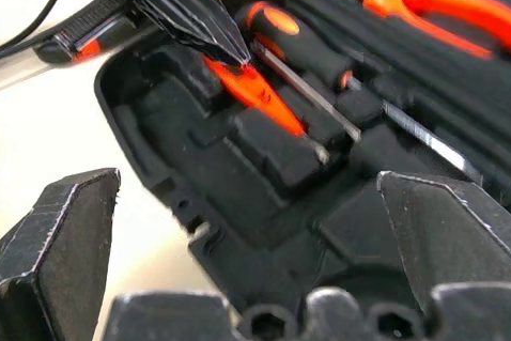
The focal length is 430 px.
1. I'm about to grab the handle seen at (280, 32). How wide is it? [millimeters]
About 24 mm
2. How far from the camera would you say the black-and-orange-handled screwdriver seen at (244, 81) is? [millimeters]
About 234 mm
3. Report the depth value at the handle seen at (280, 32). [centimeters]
About 24.8 cm
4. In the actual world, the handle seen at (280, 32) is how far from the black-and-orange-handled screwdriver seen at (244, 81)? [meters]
About 0.041 m
